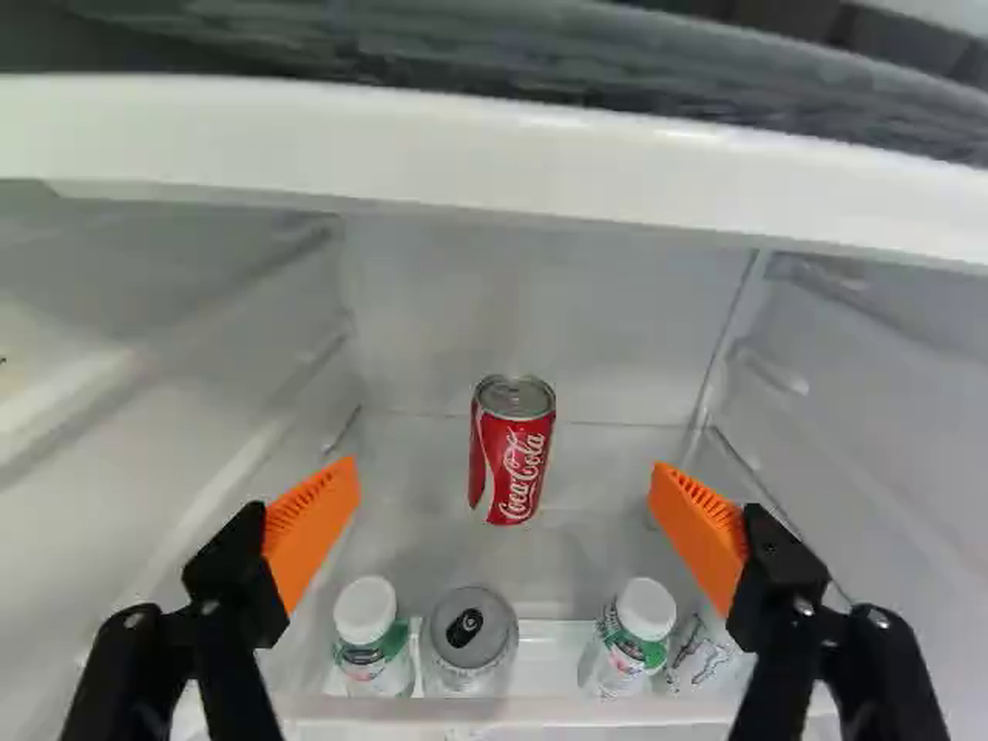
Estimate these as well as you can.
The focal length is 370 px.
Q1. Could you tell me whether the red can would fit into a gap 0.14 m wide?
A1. yes

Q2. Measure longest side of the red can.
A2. Estimated 0.111 m.

